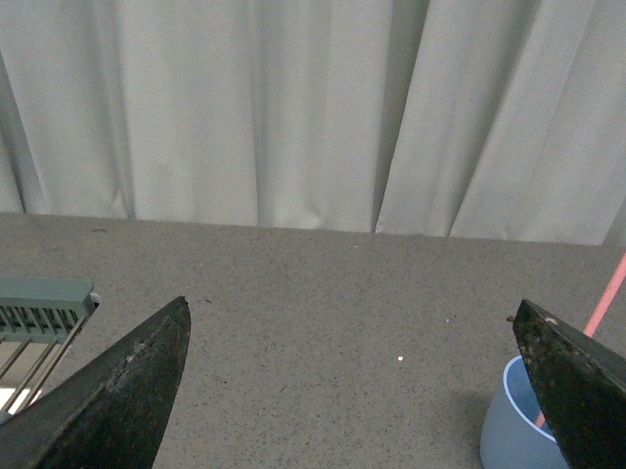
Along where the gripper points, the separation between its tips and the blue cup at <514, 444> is 10 cm.
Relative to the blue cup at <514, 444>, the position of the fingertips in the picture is higher.
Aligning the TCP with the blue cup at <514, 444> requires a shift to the right.
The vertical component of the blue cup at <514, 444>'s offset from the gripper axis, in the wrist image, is 21 cm down.
